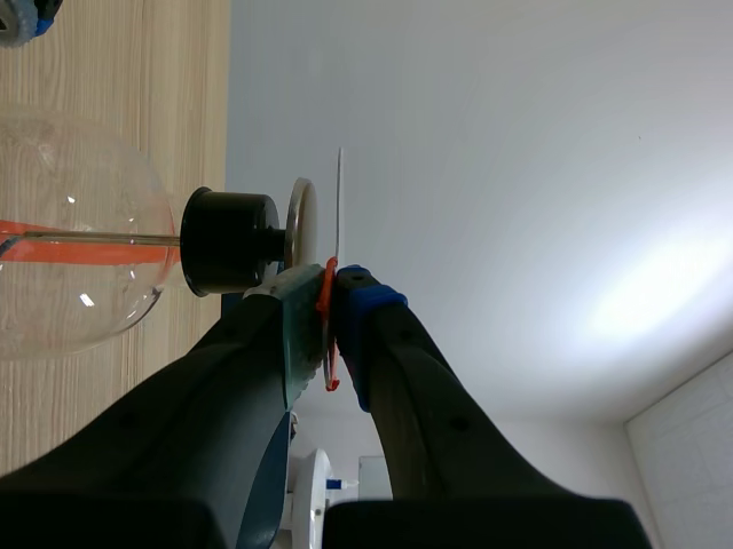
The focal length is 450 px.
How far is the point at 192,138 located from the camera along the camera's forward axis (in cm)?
44.1

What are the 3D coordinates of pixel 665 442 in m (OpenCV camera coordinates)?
(1.675, 0.974, 2.528)

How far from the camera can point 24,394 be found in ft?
0.760

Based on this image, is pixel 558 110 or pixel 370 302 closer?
pixel 370 302

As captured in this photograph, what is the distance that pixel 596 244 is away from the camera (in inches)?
62.12

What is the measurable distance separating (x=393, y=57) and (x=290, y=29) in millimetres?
250

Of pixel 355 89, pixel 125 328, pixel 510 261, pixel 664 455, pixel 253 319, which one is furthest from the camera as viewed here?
pixel 664 455

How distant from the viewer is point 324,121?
1219 mm

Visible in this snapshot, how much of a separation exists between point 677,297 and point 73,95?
2115mm

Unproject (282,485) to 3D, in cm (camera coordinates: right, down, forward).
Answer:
(-12.9, 30.4, 63.4)

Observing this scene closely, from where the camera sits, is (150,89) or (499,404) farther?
(499,404)

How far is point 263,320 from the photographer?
94 millimetres

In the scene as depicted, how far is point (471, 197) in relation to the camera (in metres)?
1.420

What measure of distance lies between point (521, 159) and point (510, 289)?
0.642 m

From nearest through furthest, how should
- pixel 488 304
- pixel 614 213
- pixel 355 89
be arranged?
1. pixel 355 89
2. pixel 614 213
3. pixel 488 304

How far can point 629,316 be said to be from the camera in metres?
1.918

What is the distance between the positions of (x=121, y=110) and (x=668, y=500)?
3170 mm

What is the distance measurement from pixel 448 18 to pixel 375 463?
8.558ft

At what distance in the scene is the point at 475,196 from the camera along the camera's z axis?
4.644 feet

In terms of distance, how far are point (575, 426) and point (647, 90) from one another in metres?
2.377

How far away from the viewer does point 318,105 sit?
46.51 inches

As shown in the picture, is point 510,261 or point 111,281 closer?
point 111,281

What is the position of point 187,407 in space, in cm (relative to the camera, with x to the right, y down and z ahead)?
(-2.8, 2.1, 6.8)
